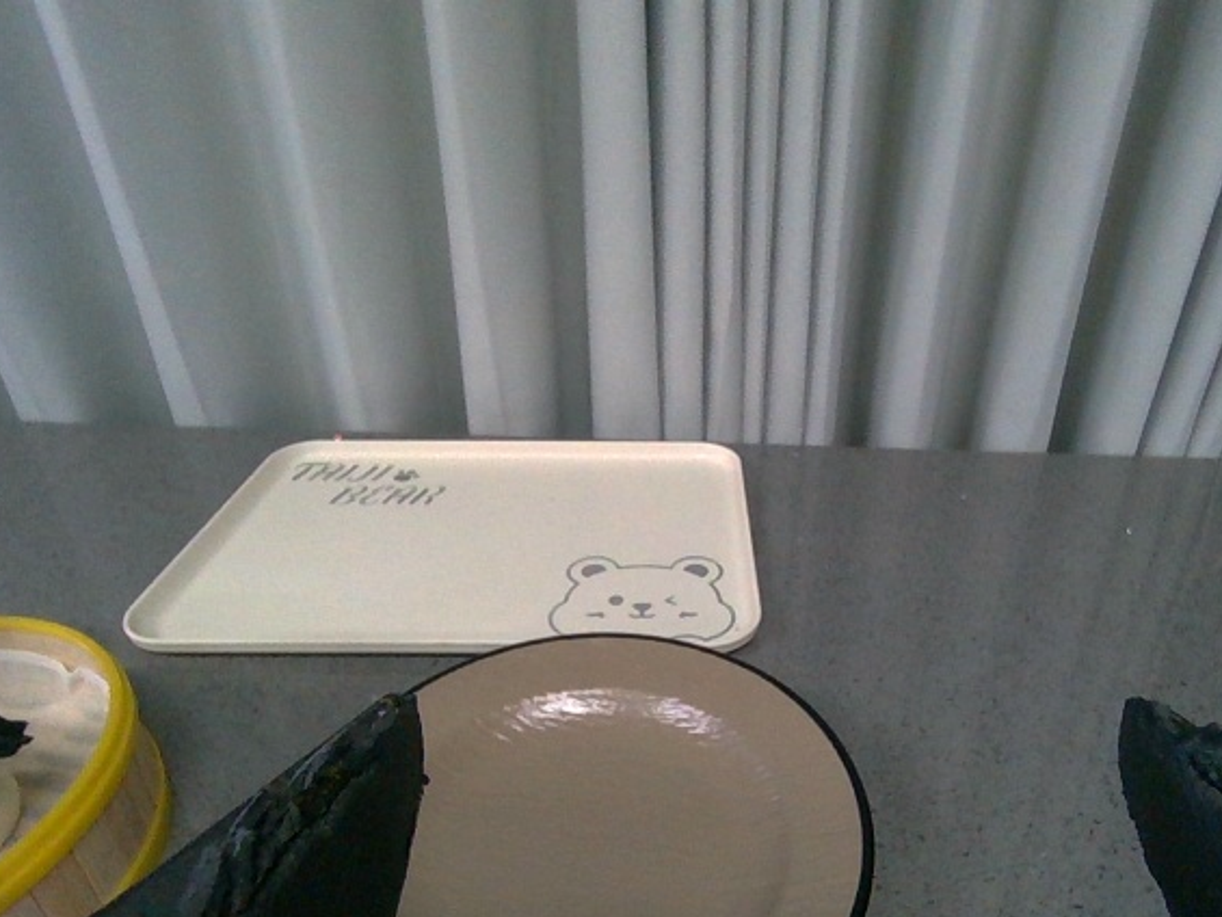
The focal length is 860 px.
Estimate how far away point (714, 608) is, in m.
0.53
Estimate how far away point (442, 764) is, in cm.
38.2
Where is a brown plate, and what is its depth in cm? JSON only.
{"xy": [619, 868], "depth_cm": 35.3}
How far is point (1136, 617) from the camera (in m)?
0.53
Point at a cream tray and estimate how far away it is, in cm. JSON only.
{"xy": [455, 541], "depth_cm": 60.1}
